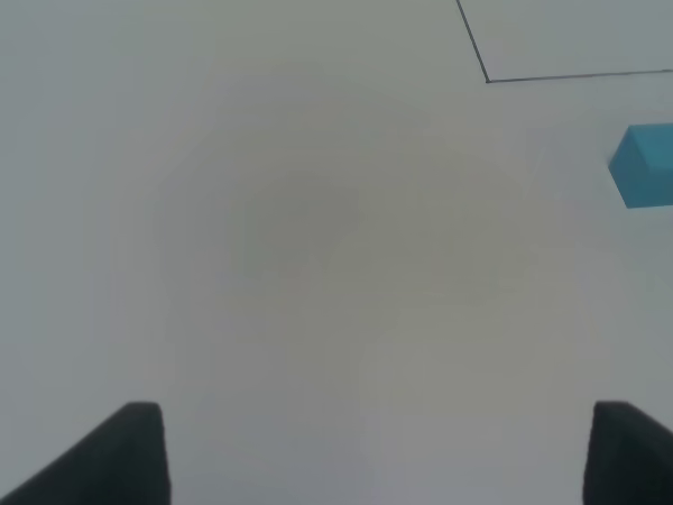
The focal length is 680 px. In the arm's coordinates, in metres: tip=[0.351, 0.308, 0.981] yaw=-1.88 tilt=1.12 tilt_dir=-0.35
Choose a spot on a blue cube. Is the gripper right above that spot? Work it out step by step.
Blue cube: pixel (658, 165)
Spot straight below the gripper: below the image
Offset right in the image ≈ 0.200 m
Offset up in the image ≈ 0.270 m
Image right, in the arm's axes = (cos(yaw), sin(yaw)) = (cos(-1.88), sin(-1.88)) = (-0.304, -0.953)
Image up, in the arm's axes = (-sin(yaw), cos(yaw)) = (0.953, -0.304)
Move = offset right × image right + offset up × image up = 0.200 × (-0.304, -0.953) + 0.270 × (0.953, -0.304) = (0.197, -0.273) m
Target = tip + move = (0.351, 0.308) + (0.197, -0.273) = (0.548, 0.035) m
Distance to move = √(0.197² + (-0.273)²) = 0.337 m
Lined up (within 0.02 m)? 0.337 ≥ 0.02, so no
